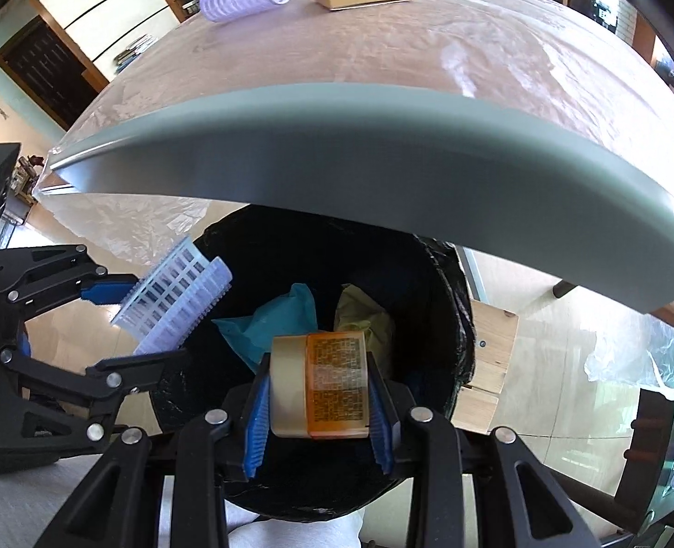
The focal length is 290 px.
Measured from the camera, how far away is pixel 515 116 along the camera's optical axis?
3.7 cm

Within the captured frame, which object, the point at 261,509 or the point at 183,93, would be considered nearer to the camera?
the point at 183,93

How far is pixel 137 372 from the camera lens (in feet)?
0.328

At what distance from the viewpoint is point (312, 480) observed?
15.6cm

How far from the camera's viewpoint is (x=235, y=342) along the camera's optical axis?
0.238 meters

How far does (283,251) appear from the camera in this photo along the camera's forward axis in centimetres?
23.4

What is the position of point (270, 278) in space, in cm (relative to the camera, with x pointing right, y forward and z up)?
(-5.9, 24.9, -0.4)

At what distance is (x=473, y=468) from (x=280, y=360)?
75mm

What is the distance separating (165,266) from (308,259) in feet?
0.439

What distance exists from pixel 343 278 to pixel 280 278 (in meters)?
0.058

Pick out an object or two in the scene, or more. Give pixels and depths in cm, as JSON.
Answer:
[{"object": "orange label", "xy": [319, 386], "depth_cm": 9.1}, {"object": "bin", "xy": [438, 316], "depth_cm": 17.5}, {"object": "wooden block", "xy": [491, 354], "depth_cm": 35.6}, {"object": "grey-edged table", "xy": [378, 136], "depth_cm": 4.7}]

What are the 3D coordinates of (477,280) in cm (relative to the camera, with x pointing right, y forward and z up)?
(36.6, 68.0, -1.3)

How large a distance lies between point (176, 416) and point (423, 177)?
0.229 m

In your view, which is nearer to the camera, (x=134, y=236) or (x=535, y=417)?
(x=134, y=236)

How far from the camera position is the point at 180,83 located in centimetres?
11.3

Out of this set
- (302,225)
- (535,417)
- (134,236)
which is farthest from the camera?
(535,417)

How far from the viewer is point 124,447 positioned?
4.8 cm

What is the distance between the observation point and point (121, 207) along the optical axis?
0.317 metres
